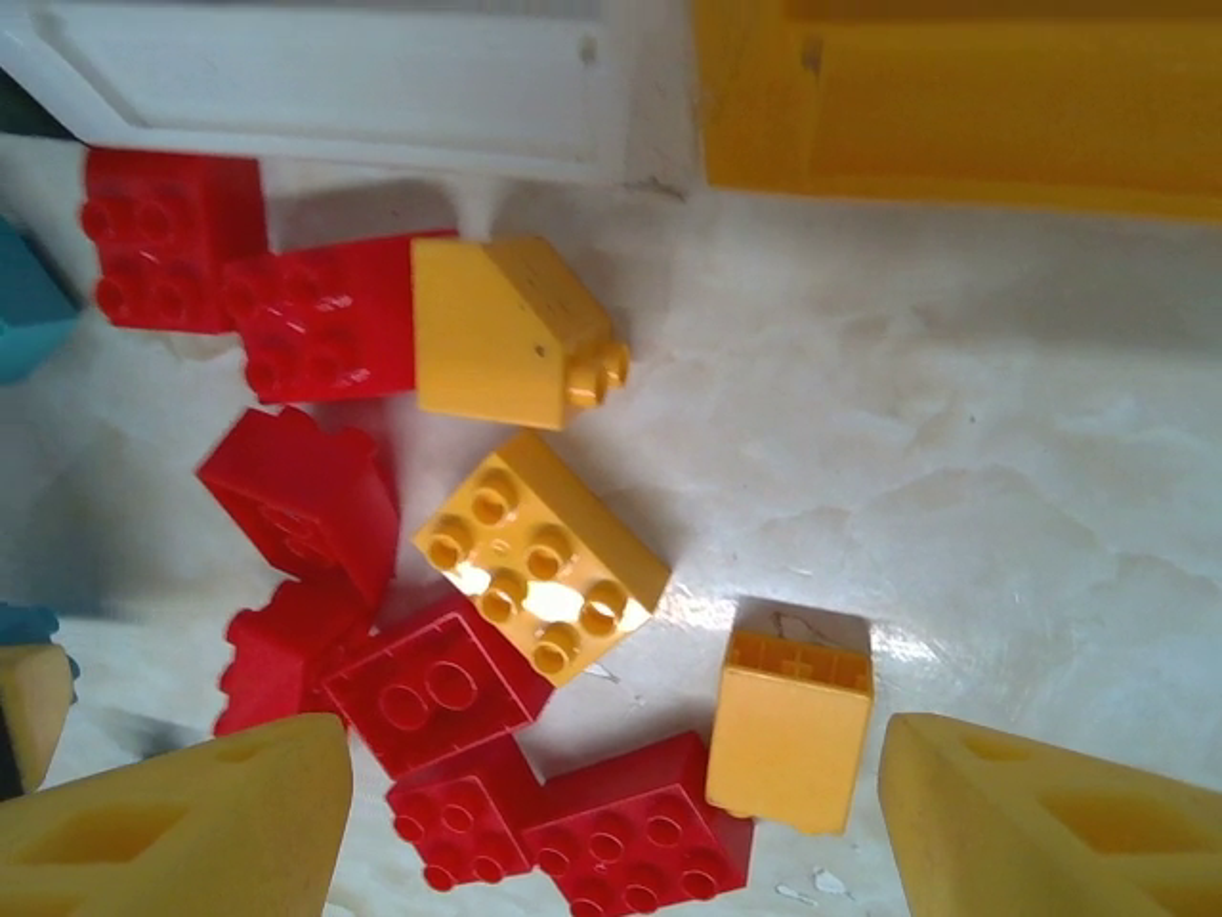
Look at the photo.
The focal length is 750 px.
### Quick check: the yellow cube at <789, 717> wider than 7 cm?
no

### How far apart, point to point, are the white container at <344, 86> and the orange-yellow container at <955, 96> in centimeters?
9.0

